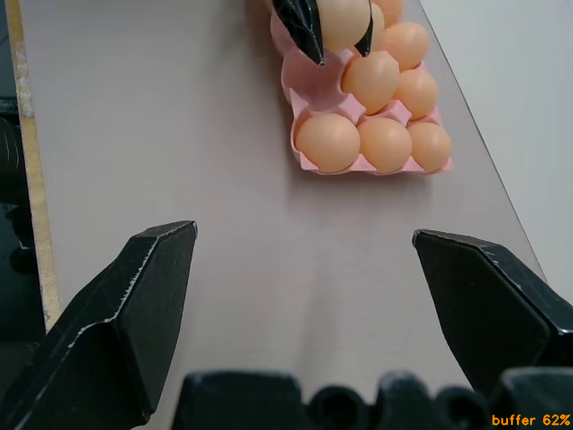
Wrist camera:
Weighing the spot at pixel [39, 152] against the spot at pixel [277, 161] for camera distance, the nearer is the spot at pixel [39, 152].
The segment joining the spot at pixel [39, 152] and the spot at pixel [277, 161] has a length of 13.7 cm.
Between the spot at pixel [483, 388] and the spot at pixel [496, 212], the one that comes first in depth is the spot at pixel [483, 388].
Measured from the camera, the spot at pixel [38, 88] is 20.4 cm away.
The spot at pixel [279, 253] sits 21.3 cm from the camera.
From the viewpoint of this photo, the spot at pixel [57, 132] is 19.8 cm away.
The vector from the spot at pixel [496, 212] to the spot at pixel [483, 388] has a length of 28.5 cm.
